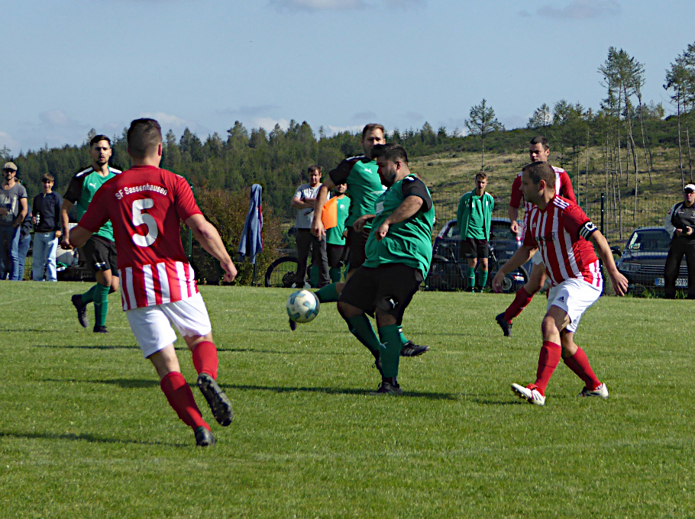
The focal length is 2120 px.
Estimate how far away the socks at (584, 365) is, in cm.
1398.0
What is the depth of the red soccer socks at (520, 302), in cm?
1930.0
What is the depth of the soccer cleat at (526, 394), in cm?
1350.0
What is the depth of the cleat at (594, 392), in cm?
1413.0
